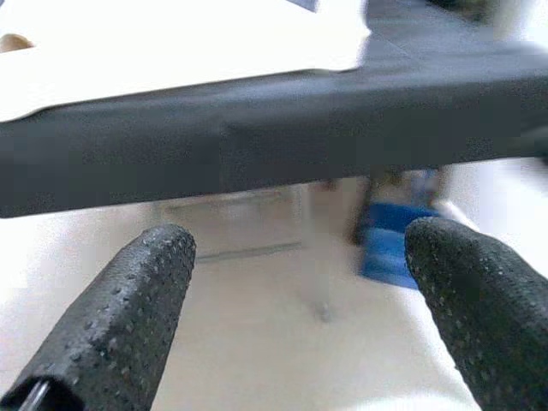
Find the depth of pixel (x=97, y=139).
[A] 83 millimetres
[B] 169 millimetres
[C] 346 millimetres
C
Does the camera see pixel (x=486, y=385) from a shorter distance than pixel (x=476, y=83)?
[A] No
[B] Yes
B
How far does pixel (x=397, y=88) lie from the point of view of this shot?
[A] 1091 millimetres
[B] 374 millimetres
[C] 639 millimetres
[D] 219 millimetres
B
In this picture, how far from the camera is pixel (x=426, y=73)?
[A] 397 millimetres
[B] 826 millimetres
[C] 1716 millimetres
A
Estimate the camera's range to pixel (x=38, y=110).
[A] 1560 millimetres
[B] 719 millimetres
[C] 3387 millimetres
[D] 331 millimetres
D
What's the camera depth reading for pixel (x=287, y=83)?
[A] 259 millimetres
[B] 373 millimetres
B
